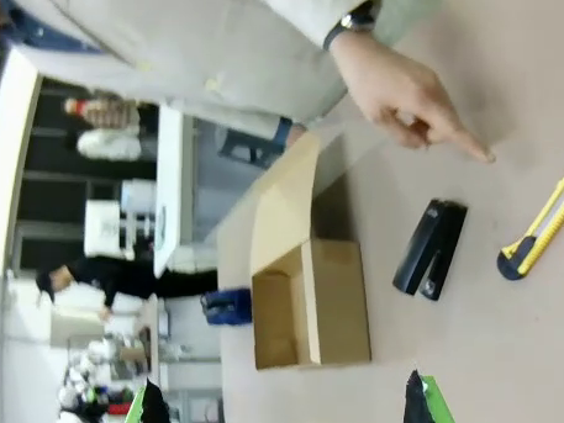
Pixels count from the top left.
**Dragging the black stapler at <435, 237> to the right in the image: toward the centre or away from the centre?**
away from the centre

**Sorting detections by x descending, would the black stapler at <435, 237> come before or after an object sitting exactly at the image centre?**
before

